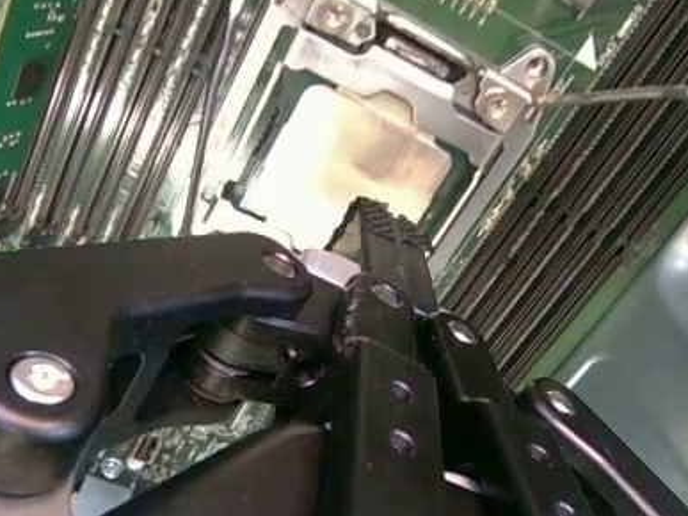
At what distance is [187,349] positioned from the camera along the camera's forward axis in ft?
0.350

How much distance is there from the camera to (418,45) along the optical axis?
17.4 centimetres

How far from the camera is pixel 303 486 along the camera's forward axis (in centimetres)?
7.7

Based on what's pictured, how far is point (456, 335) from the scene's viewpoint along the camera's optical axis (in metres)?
0.127

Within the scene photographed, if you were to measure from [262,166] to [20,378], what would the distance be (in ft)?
0.406

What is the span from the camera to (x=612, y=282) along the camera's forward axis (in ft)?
0.686

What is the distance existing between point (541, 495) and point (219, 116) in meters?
0.131

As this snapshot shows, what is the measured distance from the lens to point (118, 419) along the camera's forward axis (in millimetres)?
92

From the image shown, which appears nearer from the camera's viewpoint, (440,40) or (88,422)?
(88,422)

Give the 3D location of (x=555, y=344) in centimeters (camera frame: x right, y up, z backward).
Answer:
(6.5, -2.7, -21.9)

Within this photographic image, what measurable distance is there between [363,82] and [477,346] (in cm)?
7.8

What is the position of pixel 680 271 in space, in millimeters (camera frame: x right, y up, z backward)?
(94, -4, -200)

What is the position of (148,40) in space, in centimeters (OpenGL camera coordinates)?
(-4.8, 5.3, -17.3)

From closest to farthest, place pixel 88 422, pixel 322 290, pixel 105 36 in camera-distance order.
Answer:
pixel 88 422 < pixel 322 290 < pixel 105 36

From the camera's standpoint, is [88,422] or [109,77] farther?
[109,77]

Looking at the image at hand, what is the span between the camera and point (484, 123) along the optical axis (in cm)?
18.3

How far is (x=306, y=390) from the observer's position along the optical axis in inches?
4.23

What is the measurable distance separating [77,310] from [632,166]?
0.159 m

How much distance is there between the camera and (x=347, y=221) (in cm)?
16.3

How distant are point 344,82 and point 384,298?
0.223ft

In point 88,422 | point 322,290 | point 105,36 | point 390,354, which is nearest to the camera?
point 88,422

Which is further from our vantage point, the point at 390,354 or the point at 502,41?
the point at 502,41

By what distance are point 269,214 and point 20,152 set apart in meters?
0.065
